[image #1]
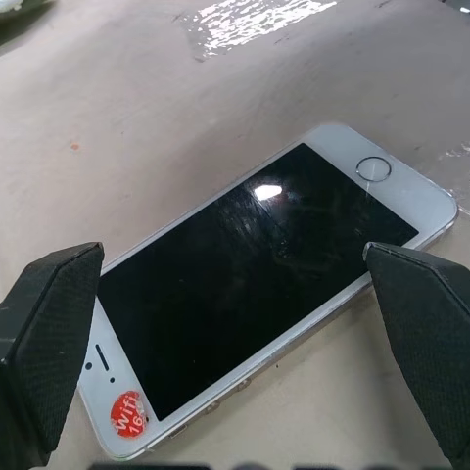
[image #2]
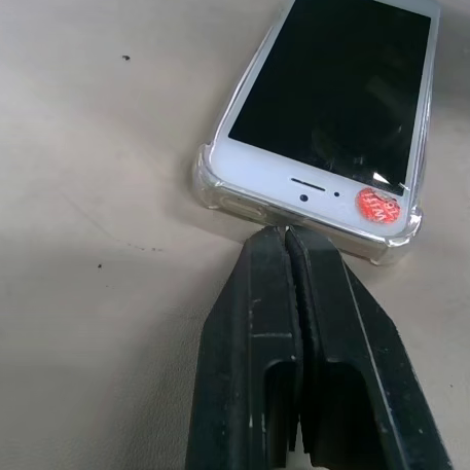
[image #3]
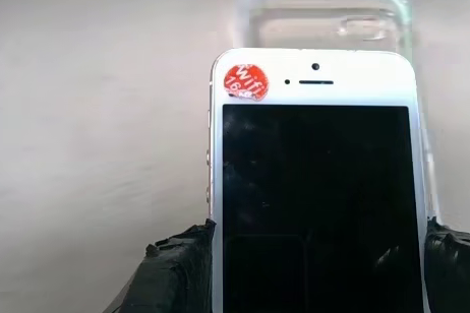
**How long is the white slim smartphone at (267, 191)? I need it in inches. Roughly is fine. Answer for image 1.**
5 in

